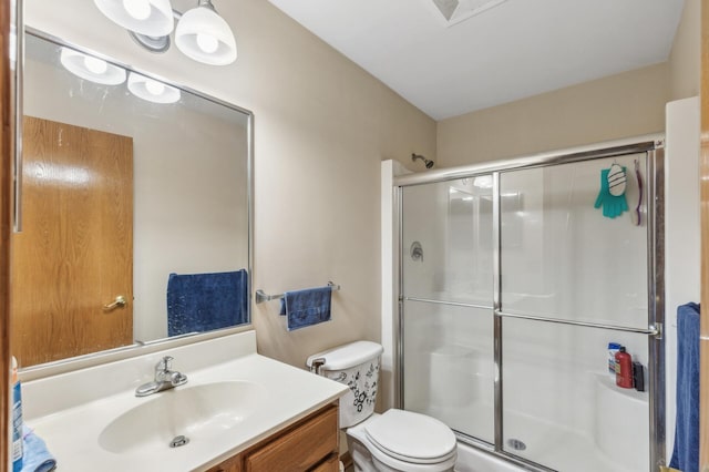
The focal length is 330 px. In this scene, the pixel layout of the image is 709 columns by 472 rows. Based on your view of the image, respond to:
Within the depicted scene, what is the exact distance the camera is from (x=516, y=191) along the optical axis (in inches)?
80.7

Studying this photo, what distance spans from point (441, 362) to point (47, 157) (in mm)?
2365

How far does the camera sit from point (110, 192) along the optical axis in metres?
1.06

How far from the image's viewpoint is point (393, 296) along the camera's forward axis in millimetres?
2191

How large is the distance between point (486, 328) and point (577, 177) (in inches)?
42.7

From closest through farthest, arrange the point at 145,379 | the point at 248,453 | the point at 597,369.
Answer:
the point at 248,453, the point at 145,379, the point at 597,369

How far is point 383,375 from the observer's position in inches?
86.5

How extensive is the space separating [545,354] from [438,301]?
2.51 ft

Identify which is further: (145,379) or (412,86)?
(412,86)

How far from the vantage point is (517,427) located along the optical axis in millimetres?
2021

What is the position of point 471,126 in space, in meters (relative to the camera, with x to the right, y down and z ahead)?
(0.97, -0.90, 2.72)

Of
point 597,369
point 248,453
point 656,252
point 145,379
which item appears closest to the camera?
point 248,453

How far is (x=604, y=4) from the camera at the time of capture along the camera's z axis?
1507mm

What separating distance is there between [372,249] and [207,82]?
130 cm

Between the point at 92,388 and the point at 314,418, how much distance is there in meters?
0.67

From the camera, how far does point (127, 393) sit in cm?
104

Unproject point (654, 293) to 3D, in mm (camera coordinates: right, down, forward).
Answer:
(1333, 254, 1467)

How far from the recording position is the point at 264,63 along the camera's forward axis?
1503 millimetres

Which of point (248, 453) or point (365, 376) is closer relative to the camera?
point (248, 453)

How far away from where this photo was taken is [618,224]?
6.15 ft

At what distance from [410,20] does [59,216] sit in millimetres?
1668

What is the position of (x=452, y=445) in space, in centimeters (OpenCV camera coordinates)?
(44, 94, 148)
